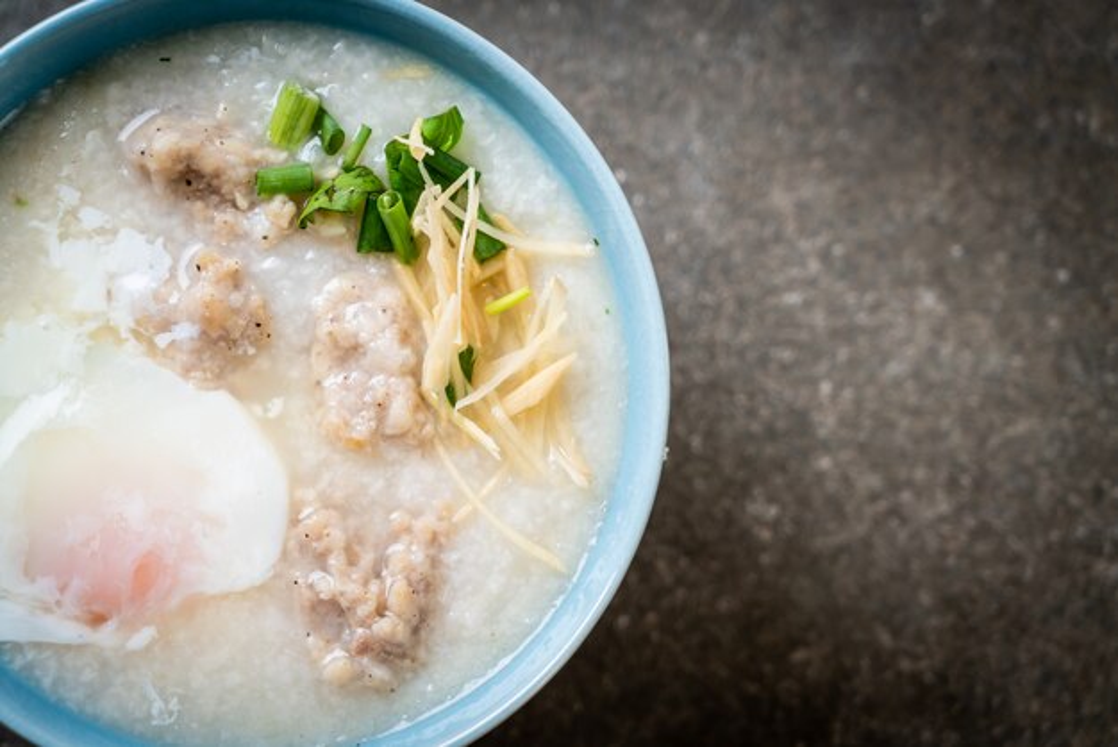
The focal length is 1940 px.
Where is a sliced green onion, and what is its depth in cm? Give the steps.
Position in the image: (342, 193)
Edge pixels: (299, 217), (375, 177)
Size in the image = sqrt((375 - 299)^2 + (217 - 177)^2) = 86 px
Physical size: about 1.9 cm
Depth = focal length * physical size / size in the image = 1940 * 1.9 / 86 = 42.9 cm
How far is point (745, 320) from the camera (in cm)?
53.4
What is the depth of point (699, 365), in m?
0.534
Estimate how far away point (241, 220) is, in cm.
43.5
